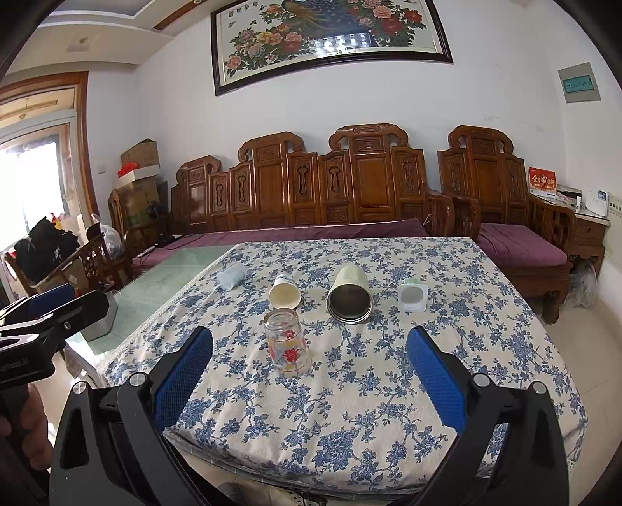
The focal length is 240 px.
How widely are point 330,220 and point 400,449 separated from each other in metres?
1.44

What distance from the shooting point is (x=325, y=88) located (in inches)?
52.51

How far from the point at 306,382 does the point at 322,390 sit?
0.109ft

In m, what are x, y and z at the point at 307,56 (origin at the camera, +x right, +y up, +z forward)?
(-0.015, 1.455, 1.233)

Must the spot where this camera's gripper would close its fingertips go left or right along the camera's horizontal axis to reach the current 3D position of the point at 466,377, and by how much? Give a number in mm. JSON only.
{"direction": "right", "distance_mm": 55}

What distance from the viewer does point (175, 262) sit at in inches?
38.14

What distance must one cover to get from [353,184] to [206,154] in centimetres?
125.8

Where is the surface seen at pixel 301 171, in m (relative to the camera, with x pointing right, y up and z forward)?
(-0.055, 0.619, 1.564)

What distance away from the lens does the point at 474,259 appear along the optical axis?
633 mm

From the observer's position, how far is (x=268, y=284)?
67.2cm

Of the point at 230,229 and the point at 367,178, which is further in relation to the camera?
the point at 230,229

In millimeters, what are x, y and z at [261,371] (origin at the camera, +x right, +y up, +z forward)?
(-84, -189, 378)

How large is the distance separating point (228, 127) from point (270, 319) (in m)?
1.81

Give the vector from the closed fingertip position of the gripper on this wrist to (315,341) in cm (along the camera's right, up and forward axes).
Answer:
(1.0, -11.4, 31.1)

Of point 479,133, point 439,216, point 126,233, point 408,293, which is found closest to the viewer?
point 408,293

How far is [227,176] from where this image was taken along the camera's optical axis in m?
1.74

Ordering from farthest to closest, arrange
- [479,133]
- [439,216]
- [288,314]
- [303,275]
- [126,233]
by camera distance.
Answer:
[126,233] → [479,133] → [439,216] → [303,275] → [288,314]

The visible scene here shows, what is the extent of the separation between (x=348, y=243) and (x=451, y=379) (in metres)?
0.83

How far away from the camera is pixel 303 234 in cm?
142.9

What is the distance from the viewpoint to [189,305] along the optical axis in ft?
2.00

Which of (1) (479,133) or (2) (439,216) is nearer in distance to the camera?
(2) (439,216)

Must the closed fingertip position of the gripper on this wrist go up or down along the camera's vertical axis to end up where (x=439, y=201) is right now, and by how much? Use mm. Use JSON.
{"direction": "up", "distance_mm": 318}

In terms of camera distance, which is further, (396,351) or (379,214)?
(379,214)

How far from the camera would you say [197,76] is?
146.0 cm

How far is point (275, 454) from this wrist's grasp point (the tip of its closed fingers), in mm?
242

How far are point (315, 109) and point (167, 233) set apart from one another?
1621mm

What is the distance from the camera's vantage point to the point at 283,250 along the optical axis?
900mm
